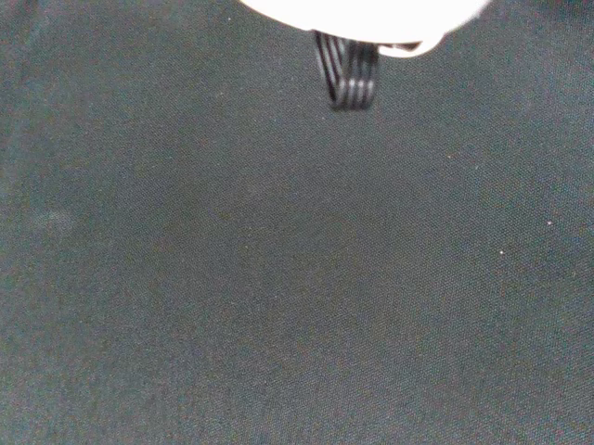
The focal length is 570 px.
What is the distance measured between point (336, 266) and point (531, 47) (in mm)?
105

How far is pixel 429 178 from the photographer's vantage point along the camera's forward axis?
202mm

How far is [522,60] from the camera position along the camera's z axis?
20.4 cm

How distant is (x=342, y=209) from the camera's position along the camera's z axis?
0.673 ft

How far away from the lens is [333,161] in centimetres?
20.9

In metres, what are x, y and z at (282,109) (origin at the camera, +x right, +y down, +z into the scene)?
(-0.006, -0.043, 0.215)

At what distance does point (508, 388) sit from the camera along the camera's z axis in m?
0.19

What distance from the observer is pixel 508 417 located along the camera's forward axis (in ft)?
0.61

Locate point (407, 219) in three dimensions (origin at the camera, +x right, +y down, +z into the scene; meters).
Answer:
(0.038, -0.001, 0.201)

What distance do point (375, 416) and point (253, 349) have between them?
47 mm

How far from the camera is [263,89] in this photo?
217 mm

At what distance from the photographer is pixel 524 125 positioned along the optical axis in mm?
201

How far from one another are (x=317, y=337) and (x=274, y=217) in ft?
0.15

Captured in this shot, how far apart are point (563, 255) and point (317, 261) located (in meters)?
0.08

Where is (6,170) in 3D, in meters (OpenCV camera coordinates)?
(-0.117, -0.021, 0.228)

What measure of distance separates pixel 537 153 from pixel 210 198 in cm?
11.8

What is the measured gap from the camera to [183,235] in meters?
0.21

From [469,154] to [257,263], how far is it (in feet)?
0.28
